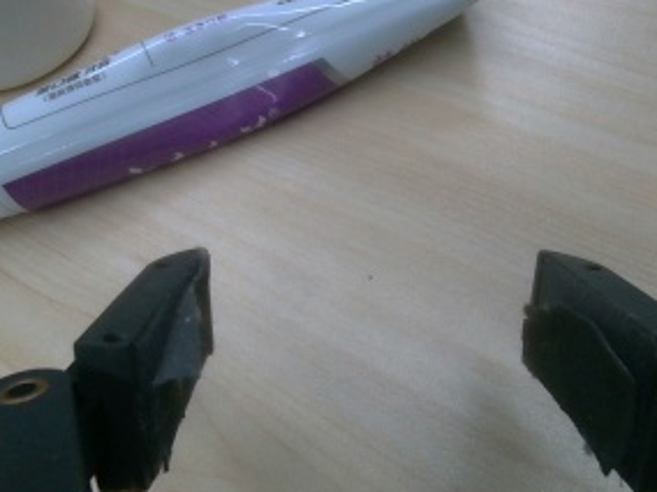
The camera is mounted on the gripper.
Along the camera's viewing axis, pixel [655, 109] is 16.0 cm out.
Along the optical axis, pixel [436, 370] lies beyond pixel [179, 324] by 4.5 cm.
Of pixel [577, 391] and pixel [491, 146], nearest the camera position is pixel [577, 391].
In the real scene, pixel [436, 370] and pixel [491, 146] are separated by 7.4 cm, point to point.
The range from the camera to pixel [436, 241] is 14.3 cm.
